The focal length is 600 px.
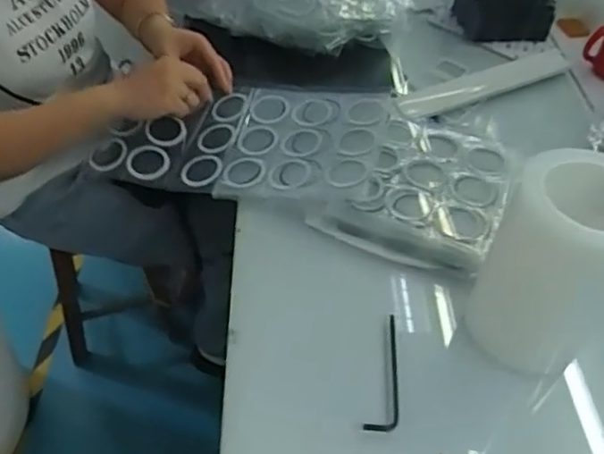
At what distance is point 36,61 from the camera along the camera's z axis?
855 millimetres

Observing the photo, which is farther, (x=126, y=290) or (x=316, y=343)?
(x=126, y=290)

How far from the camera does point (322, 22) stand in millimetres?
876

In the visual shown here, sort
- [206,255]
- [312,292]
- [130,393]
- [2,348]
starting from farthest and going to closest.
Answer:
[130,393] → [2,348] → [206,255] → [312,292]

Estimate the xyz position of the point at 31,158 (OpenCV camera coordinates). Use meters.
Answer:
(-0.338, -0.085, 0.748)

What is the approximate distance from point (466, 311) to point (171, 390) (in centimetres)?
96.7

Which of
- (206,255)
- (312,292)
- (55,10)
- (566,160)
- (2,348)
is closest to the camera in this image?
(566,160)

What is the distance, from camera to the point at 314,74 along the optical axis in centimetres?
92.6

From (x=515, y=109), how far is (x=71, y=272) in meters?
1.15

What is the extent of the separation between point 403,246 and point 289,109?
0.867 feet

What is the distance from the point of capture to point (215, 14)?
0.97 m

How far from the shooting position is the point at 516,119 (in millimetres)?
841

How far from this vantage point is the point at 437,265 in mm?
640

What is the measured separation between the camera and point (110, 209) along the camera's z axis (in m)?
0.96

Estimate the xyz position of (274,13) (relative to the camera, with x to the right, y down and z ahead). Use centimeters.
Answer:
(-4.1, -31.8, 89.3)

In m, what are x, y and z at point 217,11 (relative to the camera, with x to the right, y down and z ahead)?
(-0.137, -0.351, 0.972)

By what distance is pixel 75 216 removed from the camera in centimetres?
98.0

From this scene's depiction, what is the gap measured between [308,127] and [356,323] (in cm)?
25.2

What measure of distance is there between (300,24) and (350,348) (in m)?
0.48

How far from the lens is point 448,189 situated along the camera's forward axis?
681 mm

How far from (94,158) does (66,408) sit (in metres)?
0.81

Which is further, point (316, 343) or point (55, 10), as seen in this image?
point (55, 10)

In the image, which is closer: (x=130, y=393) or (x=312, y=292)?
(x=312, y=292)
